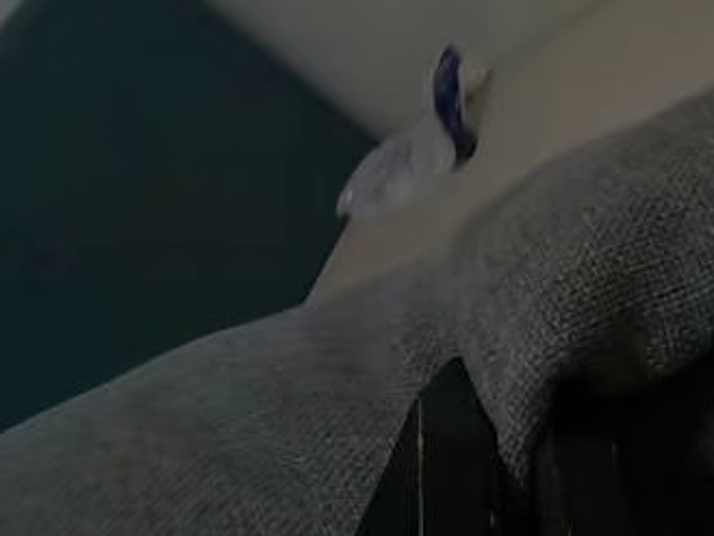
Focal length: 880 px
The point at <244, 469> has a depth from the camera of 112 millimeters.
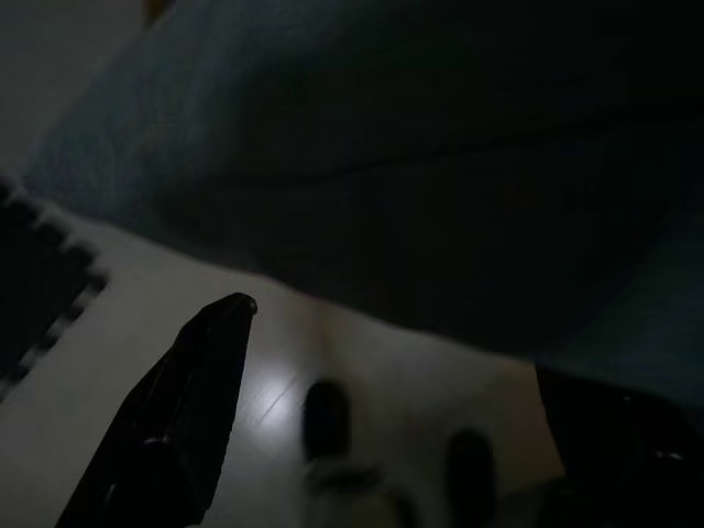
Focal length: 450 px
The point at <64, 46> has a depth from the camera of 850 millimeters.
